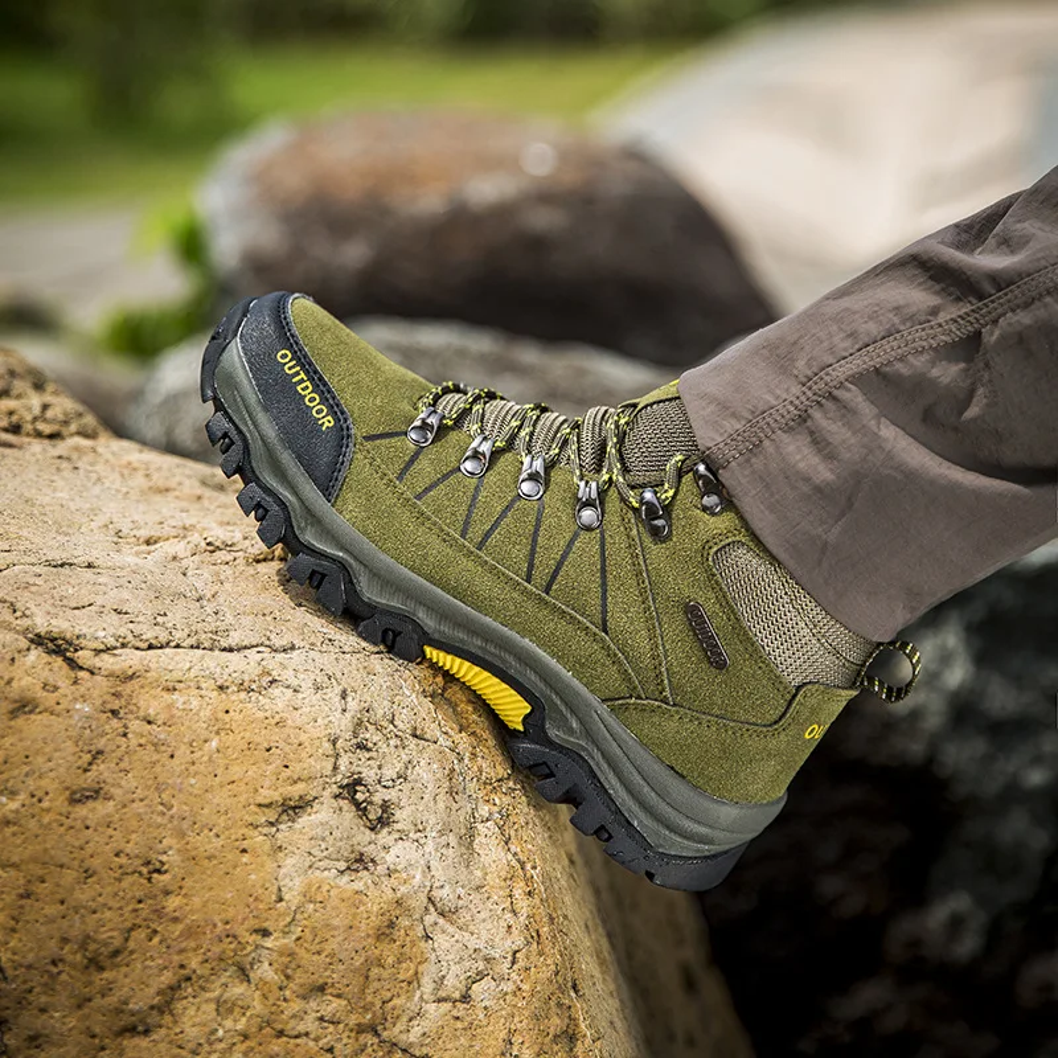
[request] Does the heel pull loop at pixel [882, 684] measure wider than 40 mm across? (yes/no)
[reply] no
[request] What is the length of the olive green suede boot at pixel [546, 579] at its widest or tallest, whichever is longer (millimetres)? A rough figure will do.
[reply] 301 mm
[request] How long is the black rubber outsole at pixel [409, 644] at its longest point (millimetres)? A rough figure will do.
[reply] 289 mm
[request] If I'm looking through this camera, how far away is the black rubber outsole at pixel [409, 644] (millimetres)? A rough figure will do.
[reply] 730 mm
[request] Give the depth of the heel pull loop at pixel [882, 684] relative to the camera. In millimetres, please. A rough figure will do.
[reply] 740 mm
